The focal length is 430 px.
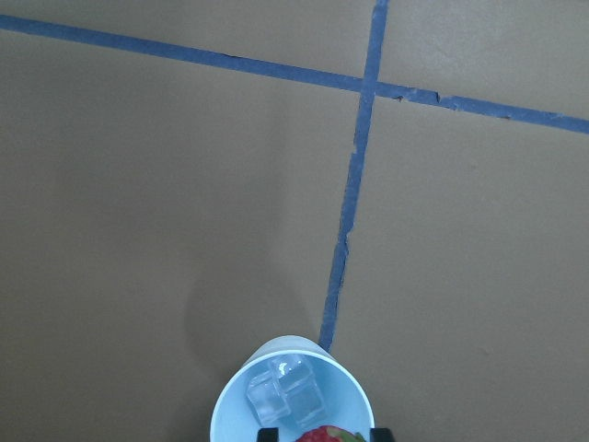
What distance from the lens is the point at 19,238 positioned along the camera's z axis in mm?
282

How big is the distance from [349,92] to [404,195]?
0.080m

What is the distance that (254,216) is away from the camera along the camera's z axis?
28.8 cm

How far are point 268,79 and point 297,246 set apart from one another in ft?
0.378

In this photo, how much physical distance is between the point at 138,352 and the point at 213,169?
0.130 metres

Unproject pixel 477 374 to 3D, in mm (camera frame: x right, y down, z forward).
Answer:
(122, 101, 288)

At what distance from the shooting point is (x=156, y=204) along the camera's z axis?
0.286m

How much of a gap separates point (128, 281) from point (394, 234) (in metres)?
0.180

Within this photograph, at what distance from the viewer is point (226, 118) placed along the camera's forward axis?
0.951ft

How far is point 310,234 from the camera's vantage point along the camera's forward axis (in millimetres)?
288

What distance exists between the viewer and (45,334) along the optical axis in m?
0.280

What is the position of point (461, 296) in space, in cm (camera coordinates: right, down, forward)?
(11.3, 4.9, 29.0)

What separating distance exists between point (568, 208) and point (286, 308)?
205mm

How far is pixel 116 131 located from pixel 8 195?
0.271 ft

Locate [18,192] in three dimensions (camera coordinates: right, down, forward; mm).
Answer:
(-183, -20, 284)

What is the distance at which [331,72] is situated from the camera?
29.4cm

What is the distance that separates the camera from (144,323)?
11.12 inches

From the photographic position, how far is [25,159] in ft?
0.934
